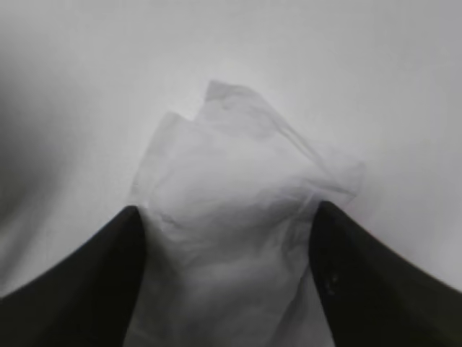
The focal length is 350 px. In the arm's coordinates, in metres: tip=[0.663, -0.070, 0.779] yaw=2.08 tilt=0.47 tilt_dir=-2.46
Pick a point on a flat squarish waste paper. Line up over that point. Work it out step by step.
Flat squarish waste paper: at (231, 210)
Going straight down, the gripper lands at: (229, 234)
Offset right in the image ≈ 0.002 m
Offset up in the image ≈ 0.009 m
Image right, in the arm's axes = (cos(yaw), sin(yaw)) = (cos(2.08), sin(2.08)) = (-0.487, 0.873)
Image up, in the arm's axes = (-sin(yaw), cos(yaw)) = (-0.873, -0.487)
Move = offset right × image right + offset up × image up = 0.002 × (-0.487, 0.873) + 0.009 × (-0.873, -0.487) = (-0.009, -0.003) m
New position = tip + move = (0.663, -0.070) + (-0.009, -0.003) = (0.654, -0.073) m
Length of the move = √((-0.009)² + (-0.003)²) = 0.009 m
Already lined up (within 0.02 m)? 0.009 < 0.02, so yes
